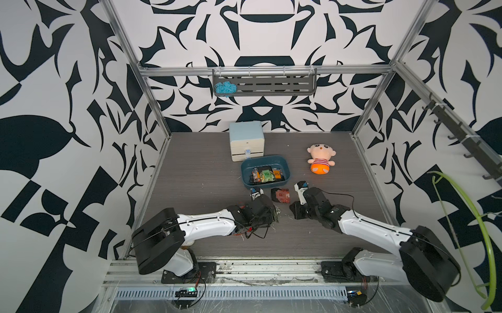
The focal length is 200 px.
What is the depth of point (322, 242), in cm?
82.8
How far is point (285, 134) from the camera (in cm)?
126.3
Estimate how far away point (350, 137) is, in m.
1.22
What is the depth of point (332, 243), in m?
0.83
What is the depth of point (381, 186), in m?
1.05
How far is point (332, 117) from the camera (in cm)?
118.0
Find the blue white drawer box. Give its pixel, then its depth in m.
(247, 138), 0.985 m
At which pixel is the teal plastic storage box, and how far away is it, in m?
(272, 160), 1.061 m
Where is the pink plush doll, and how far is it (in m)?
(321, 154), 1.026 m
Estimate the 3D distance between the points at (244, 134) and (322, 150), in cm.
41.0
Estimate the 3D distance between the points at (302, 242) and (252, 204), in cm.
34.5
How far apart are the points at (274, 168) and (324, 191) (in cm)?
30.5
